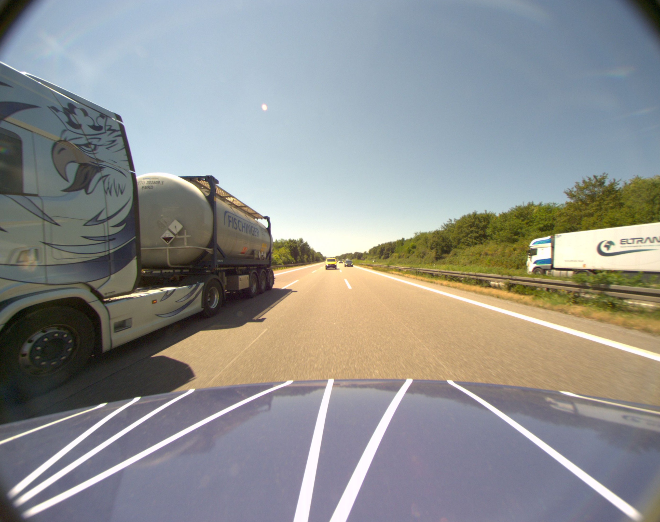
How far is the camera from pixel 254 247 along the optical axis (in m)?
10.0

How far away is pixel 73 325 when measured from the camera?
3044mm

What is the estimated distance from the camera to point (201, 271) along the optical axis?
264 inches

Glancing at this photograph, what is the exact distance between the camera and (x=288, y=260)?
65.5 meters

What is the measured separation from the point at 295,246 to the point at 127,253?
2812 inches

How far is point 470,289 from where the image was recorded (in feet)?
37.1

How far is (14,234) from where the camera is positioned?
2517 mm

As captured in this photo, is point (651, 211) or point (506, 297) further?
point (651, 211)

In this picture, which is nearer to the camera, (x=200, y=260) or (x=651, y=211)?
(x=200, y=260)

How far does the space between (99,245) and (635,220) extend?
4248 centimetres

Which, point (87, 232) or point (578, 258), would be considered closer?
point (87, 232)

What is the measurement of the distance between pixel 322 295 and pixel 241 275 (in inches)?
150

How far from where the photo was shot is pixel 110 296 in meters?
3.55

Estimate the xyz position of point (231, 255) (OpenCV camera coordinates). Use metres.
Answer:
(-3.54, -0.28, 8.24)

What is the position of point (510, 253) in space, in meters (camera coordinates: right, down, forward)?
(30.66, -1.75, 39.62)

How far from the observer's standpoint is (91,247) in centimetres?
333

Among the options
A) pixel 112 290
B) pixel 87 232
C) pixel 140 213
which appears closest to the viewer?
pixel 87 232

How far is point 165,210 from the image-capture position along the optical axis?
232 inches

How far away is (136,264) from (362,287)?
11041 millimetres

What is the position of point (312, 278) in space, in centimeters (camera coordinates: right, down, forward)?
(-170, 136, 2046)

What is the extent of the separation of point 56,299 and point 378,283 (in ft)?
46.1

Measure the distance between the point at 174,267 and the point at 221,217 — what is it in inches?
79.3

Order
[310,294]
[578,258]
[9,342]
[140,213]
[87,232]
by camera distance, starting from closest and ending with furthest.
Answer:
1. [9,342]
2. [87,232]
3. [140,213]
4. [310,294]
5. [578,258]
